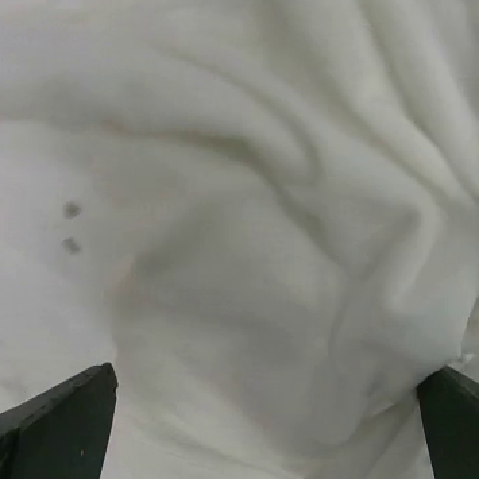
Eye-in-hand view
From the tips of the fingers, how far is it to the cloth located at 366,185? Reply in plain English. The distance separating the cloth located at 366,185 from the fingertips is 5.8cm.
